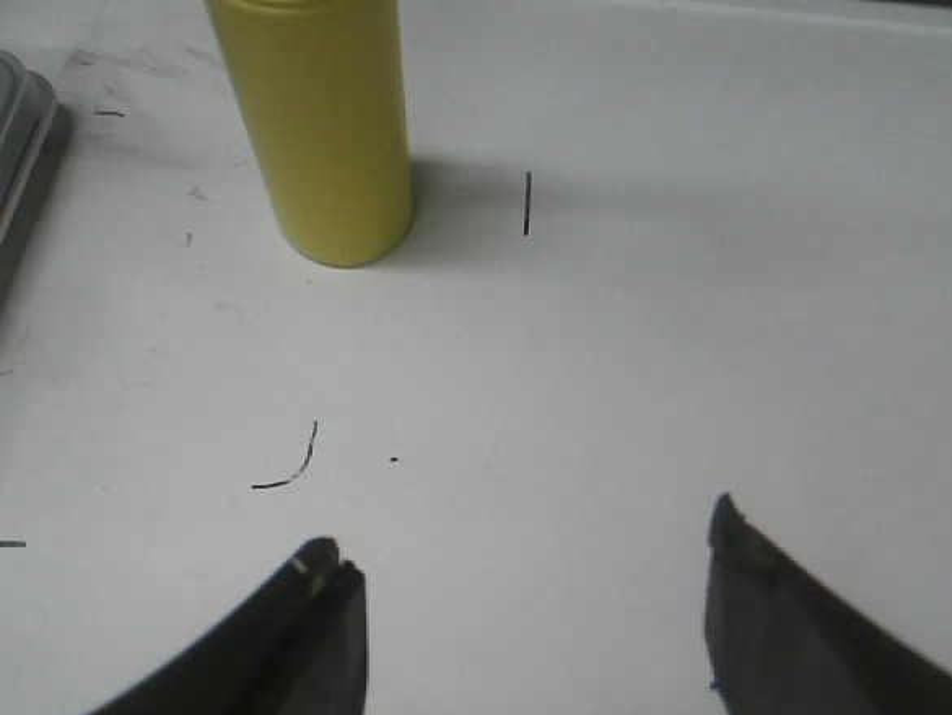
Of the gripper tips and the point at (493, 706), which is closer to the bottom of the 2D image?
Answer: the point at (493, 706)
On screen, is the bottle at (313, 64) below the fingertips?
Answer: no
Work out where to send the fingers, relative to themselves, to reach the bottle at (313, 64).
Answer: 71 mm left, 72 mm up, 184 mm forward
